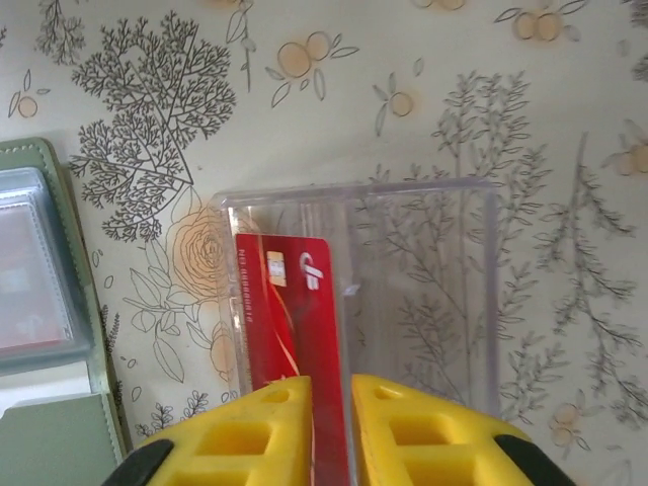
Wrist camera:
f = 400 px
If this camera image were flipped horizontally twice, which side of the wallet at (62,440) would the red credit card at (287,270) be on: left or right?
Right
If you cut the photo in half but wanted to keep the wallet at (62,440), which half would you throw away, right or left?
Right
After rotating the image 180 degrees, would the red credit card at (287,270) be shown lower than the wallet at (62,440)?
Yes
